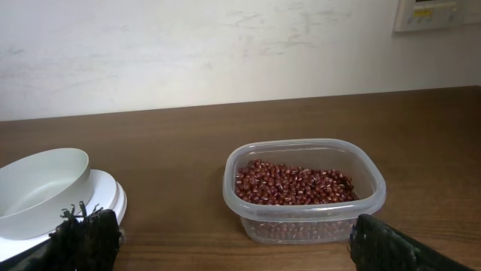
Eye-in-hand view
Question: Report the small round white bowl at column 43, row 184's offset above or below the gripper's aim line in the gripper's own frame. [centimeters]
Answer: 12.4 cm down

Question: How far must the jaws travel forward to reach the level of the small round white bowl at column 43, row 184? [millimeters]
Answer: roughly 195 mm

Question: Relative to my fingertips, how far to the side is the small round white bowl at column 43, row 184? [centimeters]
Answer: 26.3 cm left

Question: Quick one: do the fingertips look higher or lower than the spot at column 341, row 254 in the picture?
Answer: higher

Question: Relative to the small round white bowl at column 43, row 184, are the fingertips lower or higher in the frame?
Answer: lower

